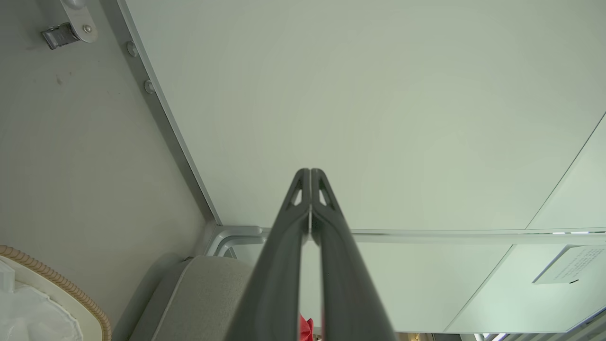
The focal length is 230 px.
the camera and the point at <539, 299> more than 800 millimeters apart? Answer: yes
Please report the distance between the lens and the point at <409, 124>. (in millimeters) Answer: The camera is 599 millimeters from the point at <409, 124>.
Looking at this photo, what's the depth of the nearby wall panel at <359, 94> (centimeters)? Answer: It's roughly 56.1 centimeters from the lens.
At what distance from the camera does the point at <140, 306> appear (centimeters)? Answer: Close to 60.5 centimeters.
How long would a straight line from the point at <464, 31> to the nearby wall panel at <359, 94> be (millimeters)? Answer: 242 millimeters or so.
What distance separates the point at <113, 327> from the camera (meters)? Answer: 0.518 meters or so.
